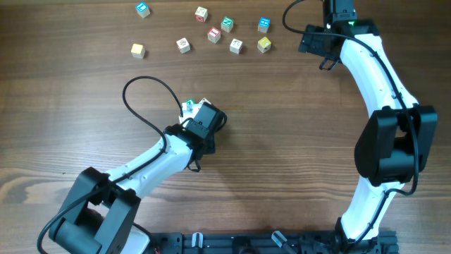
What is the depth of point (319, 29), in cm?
78.4
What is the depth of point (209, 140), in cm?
81.0
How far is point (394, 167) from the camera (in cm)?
50.3
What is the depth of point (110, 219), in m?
0.432
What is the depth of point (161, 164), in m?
0.531
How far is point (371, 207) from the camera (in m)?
0.584
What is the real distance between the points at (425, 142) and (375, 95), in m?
0.100
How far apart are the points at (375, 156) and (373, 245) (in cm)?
28.6
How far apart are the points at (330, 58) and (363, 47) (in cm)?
23.0
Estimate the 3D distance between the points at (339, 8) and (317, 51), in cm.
14.7
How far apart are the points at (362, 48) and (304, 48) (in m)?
0.264
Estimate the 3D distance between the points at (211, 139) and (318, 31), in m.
0.374
